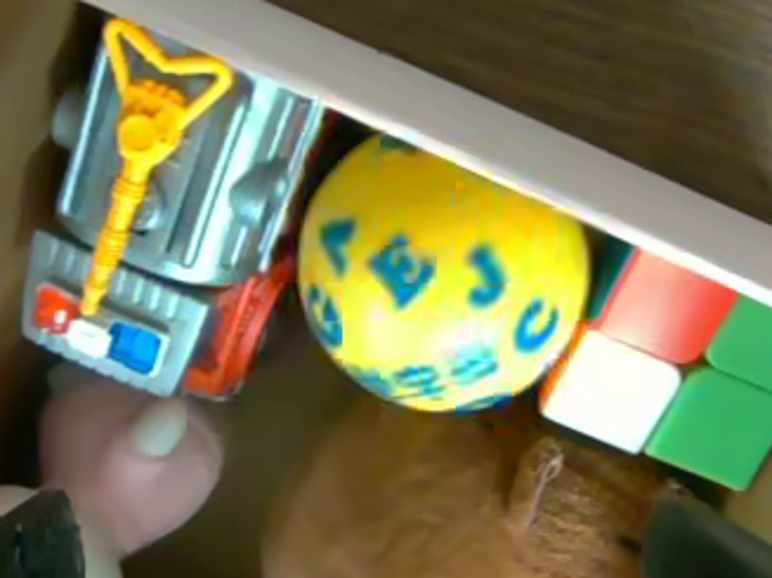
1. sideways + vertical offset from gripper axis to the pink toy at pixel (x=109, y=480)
In the gripper's frame, pointing the fingers straight at the pink toy at pixel (x=109, y=480) calls for a shift of 68 millimeters to the left and 64 millimeters down.
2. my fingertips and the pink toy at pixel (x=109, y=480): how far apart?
Around 125 millimeters to the pink toy at pixel (x=109, y=480).
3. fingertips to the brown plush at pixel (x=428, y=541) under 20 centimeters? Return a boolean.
true
